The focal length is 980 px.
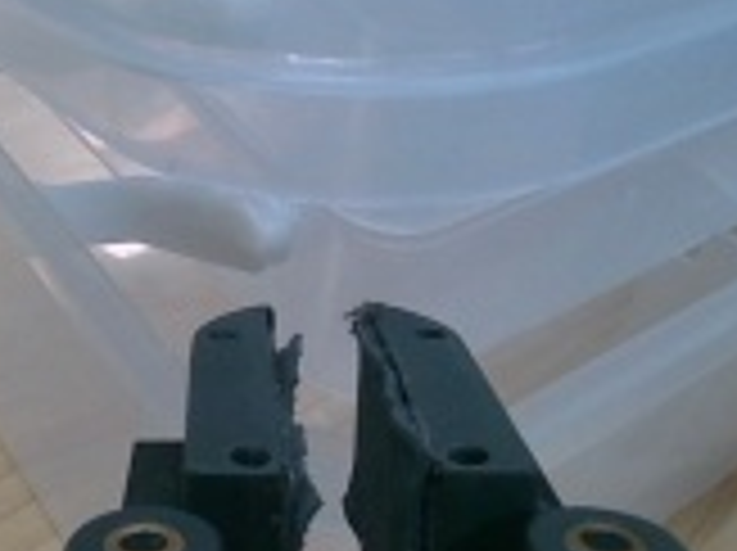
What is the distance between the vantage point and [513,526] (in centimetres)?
7.9

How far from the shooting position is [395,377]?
92 millimetres

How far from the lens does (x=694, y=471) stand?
253 millimetres

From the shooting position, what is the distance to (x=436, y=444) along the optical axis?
8.0 cm

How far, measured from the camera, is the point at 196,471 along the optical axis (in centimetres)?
7.7

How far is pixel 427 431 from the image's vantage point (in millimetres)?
82

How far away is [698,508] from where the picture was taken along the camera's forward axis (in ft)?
0.86

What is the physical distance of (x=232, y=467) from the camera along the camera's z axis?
78mm

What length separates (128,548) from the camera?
0.07 metres
